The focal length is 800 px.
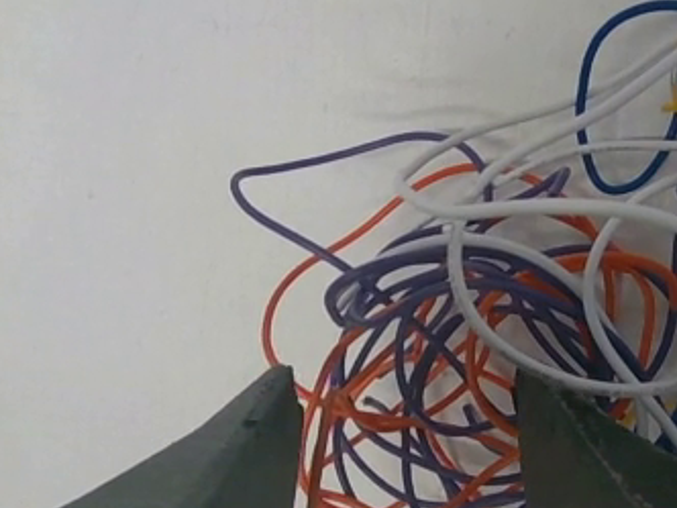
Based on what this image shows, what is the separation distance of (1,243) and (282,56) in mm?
201

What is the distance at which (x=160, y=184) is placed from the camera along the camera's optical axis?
0.284 meters

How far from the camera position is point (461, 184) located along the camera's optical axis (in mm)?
191

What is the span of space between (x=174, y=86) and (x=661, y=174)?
17.2 centimetres

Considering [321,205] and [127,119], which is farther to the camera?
[127,119]

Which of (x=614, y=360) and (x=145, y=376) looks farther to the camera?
(x=145, y=376)

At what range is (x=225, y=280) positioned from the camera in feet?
0.862

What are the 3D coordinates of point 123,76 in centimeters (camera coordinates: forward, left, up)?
(29.8, 7.6, 6.3)

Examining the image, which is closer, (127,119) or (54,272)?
(127,119)

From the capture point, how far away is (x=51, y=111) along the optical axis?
335mm

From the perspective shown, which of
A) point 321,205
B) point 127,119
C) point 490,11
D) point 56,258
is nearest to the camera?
point 490,11

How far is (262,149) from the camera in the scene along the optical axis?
0.806ft

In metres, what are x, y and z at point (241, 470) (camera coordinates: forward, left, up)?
(0.100, 0.012, -0.027)

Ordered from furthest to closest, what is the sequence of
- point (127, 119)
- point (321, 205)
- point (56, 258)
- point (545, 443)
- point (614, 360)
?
point (56, 258), point (127, 119), point (321, 205), point (614, 360), point (545, 443)

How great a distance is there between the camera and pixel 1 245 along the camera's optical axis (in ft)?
1.235

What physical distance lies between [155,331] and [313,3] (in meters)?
0.130

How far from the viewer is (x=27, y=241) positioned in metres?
0.358

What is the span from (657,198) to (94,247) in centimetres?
22.6

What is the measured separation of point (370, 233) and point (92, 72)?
15.1 cm

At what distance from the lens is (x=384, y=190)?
0.212m

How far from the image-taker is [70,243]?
1.089 ft

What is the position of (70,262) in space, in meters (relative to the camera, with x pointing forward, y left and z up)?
(0.333, 0.107, -0.004)

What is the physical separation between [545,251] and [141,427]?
0.626ft
